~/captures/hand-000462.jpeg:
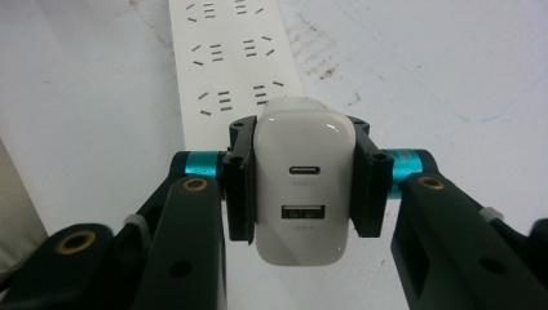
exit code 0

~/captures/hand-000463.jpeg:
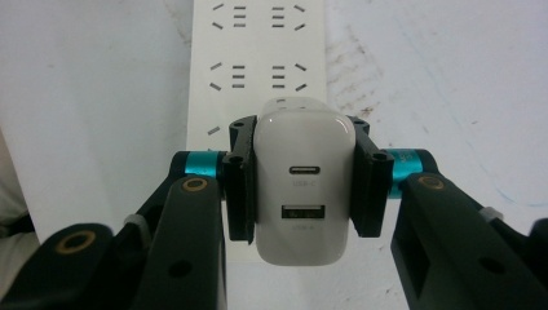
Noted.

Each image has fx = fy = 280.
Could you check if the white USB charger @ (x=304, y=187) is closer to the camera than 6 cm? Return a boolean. False
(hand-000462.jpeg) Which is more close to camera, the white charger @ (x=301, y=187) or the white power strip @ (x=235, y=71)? white charger
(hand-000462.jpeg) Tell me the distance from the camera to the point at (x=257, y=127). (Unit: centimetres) 9.4
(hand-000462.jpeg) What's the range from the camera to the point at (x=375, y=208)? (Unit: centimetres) 8.7
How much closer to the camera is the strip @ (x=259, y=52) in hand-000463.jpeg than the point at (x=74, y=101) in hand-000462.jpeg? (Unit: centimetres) 4.2
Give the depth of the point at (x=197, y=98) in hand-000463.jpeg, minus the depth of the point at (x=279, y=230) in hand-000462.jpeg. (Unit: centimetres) 7.4
